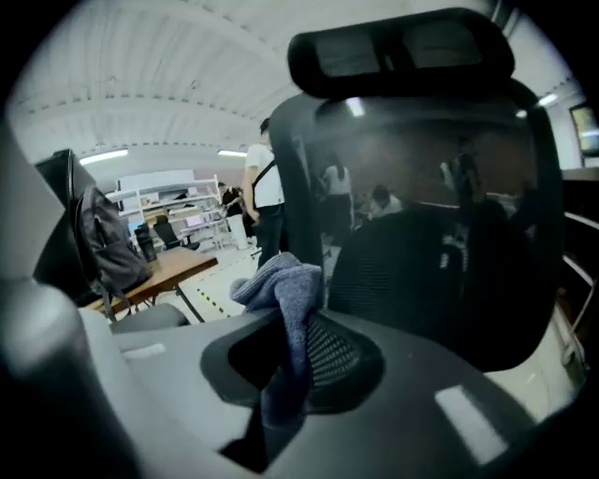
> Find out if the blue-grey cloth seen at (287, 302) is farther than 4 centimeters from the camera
yes
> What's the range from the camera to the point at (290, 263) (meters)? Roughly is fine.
0.10 meters
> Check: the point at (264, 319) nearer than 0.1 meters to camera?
yes
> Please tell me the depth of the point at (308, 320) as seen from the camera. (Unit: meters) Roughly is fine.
0.09 meters
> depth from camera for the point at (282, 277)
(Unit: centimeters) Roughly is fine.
9 centimeters
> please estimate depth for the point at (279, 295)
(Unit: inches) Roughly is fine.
4 inches
